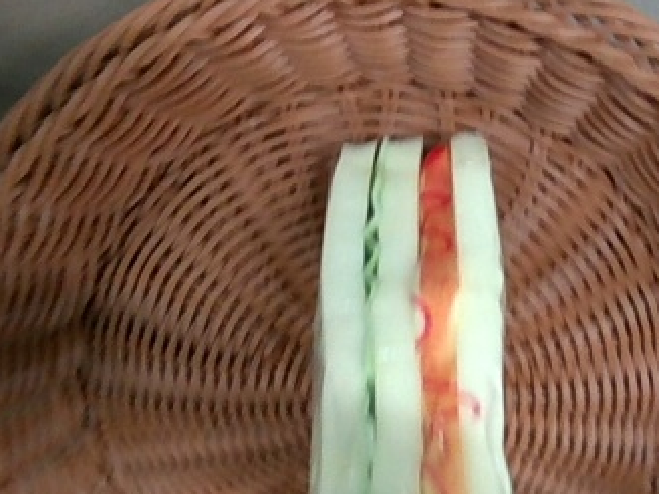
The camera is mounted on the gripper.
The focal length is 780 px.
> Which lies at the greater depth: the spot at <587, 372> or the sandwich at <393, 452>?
The spot at <587, 372>
